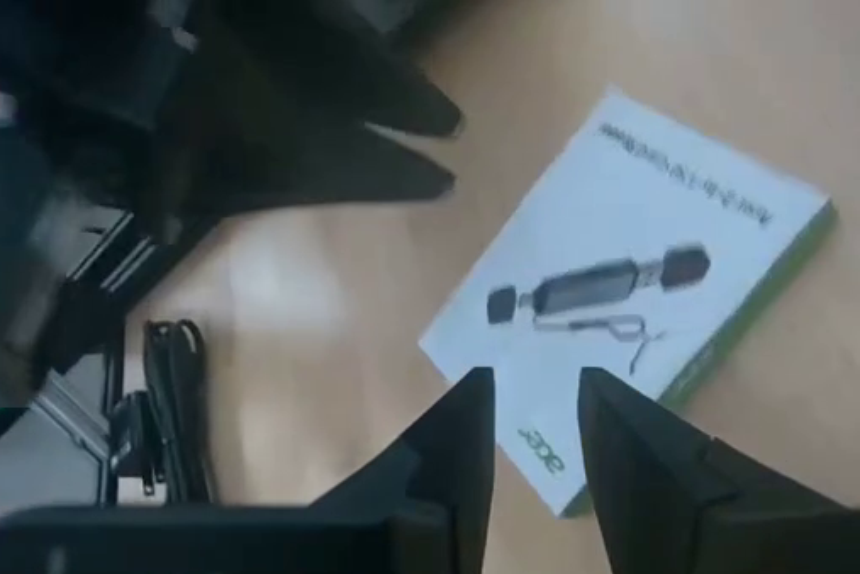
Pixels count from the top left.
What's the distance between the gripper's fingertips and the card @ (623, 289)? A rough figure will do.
My estimate: 3 inches.
